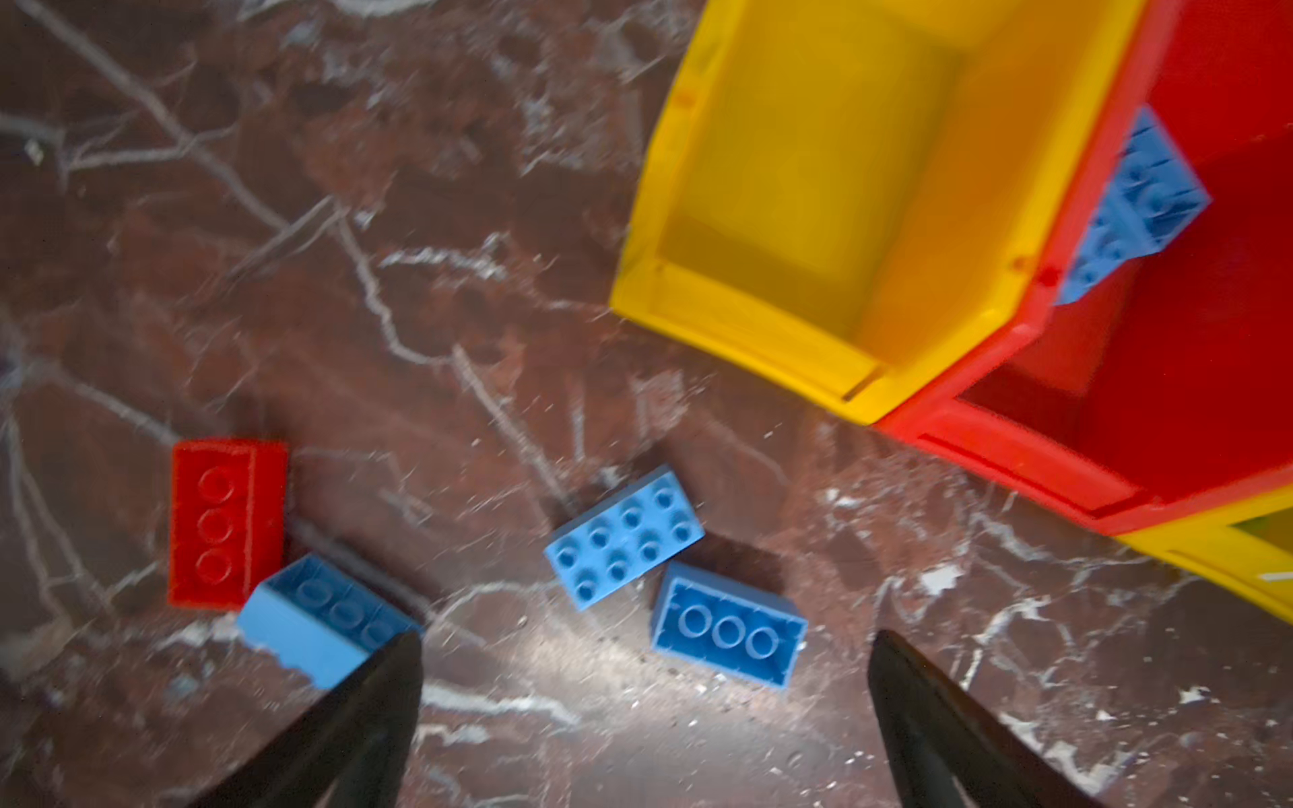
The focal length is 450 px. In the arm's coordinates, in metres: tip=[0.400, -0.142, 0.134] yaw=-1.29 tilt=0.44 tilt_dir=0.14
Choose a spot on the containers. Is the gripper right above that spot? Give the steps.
Containers: pixel (741, 328)
Spot straight below the gripper: (623, 521)
Error right in the image ≈ 0.045 m
Error up in the image ≈ 0.074 m
Image right, in the arm's axes = (cos(yaw), sin(yaw)) = (cos(-1.29), sin(-1.29)) = (0.277, -0.961)
Image up, in the arm's axes = (-sin(yaw), cos(yaw)) = (0.961, 0.277)
Move = error right * image right + error up * image up = 0.045 * (0.277, -0.961) + 0.074 * (0.961, 0.277) = (0.084, -0.023) m
New position = tip + move = (0.400, -0.142) + (0.084, -0.023) = (0.484, -0.165) m
Distance to move = sqrt(0.084^2 + (-0.023)^2) = 0.087 m
Lined up (within 0.02 m)? 0.087 >= 0.02, so no
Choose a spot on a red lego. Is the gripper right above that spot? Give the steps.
Red lego: pixel (226, 520)
Spot straight below the gripper: (623, 521)
Error right in the image ≈ -0.165 m
Error up in the image ≈ 0.002 m
Image right, in the arm's axes = (cos(yaw), sin(yaw)) = (cos(-1.29), sin(-1.29)) = (0.277, -0.961)
Image up, in the arm's axes = (-sin(yaw), cos(yaw)) = (0.961, 0.277)
Move = error right * image right + error up * image up = -0.165 * (0.277, -0.961) + 0.002 * (0.961, 0.277) = (-0.044, 0.159) m
New position = tip + move = (0.400, -0.142) + (-0.044, 0.159) = (0.356, 0.017) m
Distance to move = sqrt((-0.044)^2 + 0.159^2) = 0.165 m
Lined up (within 0.02 m)? 0.165 >= 0.02, so no
